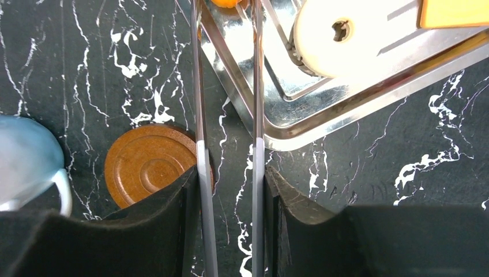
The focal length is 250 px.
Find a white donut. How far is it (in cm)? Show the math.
Position in the image: (337, 59)
Edges: (293, 38), (380, 38)
Span in pixels = 380 - 293 = 87 px
Actual span ≈ 6.3 cm
Depth = focal length · actual span / span in pixels = 250 · 6.3 / 87 = 18.1 cm
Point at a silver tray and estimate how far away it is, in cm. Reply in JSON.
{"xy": [313, 104], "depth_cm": 23.1}
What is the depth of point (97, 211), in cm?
27.6
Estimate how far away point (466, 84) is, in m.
0.22
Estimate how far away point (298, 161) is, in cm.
24.8
